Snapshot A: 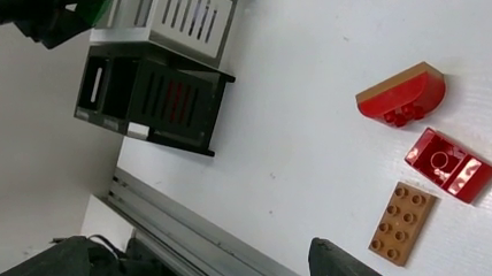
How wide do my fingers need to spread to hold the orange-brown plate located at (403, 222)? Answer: I'd put it at 3.3 centimetres.
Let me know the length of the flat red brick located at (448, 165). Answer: My estimate is 5.8 centimetres.
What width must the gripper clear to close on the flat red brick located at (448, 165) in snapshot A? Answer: Somewhere near 3.5 centimetres.
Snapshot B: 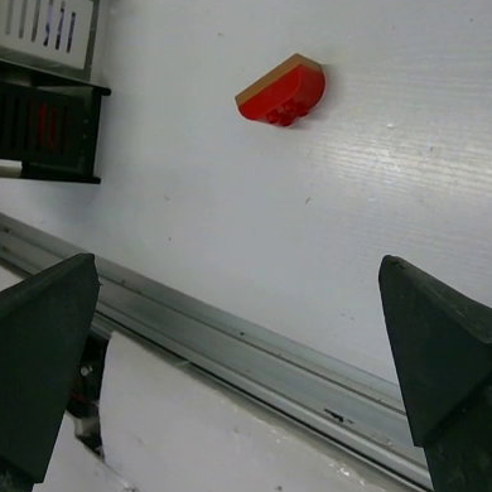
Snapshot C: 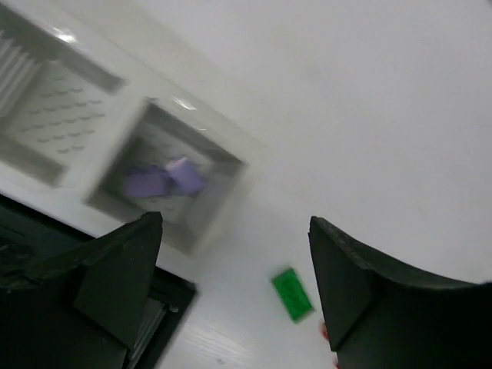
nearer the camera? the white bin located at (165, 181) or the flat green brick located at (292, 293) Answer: The white bin is closer.
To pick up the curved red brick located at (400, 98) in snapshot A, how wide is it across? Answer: Somewhere near 4.1 centimetres.
